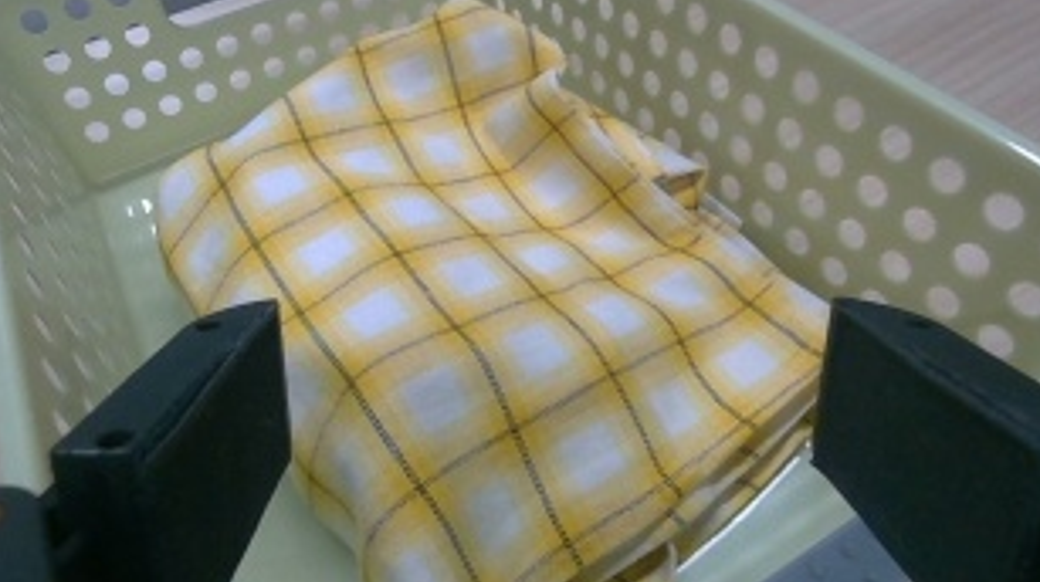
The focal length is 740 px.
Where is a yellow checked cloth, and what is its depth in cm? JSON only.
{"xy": [550, 346], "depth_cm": 18.4}
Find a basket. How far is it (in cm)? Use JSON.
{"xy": [906, 208], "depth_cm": 18.7}
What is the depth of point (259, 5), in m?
0.29
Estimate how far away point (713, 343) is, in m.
0.21
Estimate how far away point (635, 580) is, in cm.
18.2
